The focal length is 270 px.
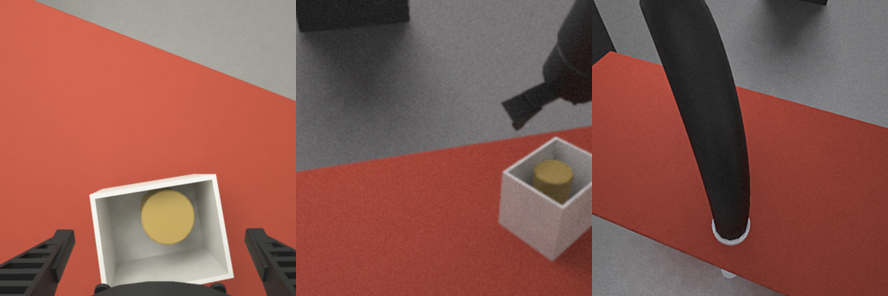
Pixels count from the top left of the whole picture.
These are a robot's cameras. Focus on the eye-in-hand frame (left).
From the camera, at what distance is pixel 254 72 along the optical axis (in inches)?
45.49

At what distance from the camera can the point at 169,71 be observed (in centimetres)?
30.1

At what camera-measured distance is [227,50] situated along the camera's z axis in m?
1.159

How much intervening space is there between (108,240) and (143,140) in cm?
10.6

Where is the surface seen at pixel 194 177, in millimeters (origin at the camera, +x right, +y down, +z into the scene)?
(36, 23, 211)

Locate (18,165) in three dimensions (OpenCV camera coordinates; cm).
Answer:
(-13.3, 1.8, 28.5)

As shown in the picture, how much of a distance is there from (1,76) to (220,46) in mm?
1047

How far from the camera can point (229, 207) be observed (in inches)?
11.41

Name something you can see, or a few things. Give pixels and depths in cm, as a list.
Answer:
- bin [153, 258]: 27.1 cm
- cylinder [166, 216]: 22.1 cm

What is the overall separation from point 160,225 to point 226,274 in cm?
6.1

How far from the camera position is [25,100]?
11.47 inches

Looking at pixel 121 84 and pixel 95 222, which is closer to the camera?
pixel 95 222

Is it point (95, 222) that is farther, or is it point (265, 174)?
point (265, 174)

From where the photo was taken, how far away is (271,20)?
118.1 cm

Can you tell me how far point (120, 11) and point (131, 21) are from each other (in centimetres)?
6.1

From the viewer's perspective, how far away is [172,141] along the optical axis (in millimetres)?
294

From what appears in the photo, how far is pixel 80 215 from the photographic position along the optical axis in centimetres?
28.3
